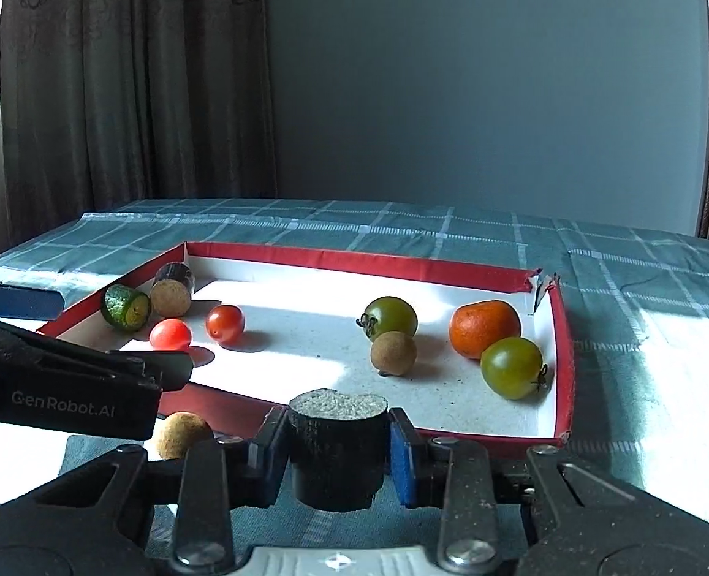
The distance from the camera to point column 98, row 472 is 2.8 inches.
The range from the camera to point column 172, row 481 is 3.1 inches.
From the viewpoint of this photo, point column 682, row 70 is 29.9 inches away.
